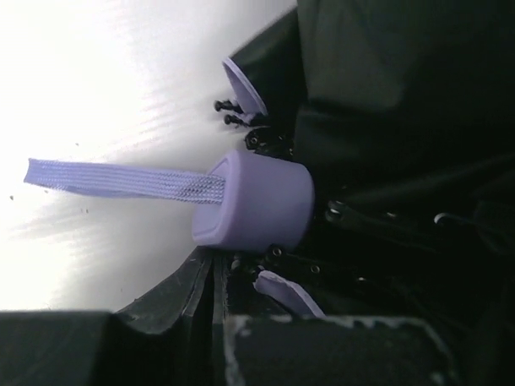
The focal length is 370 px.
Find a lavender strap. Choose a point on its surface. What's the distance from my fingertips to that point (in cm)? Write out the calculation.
Where the fingertips would meet: at (217, 247), depth ≈ 14.9 cm
Lavender strap: at (88, 179), depth ≈ 13.2 cm
Ahead = object depth − fingertip depth = 13.2 − 14.9 = -1.7 cm
Right of the fingertips ≈ -4.6 cm
Down from the fingertips ≈ -2.6 cm
Distance = √(ahead² + right² + down²) = √((-1.7)² + (-4.6)² + (-2.6)²) = 5.6 cm
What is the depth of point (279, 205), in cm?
11.8
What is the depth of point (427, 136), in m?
0.104
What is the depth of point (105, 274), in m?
0.144
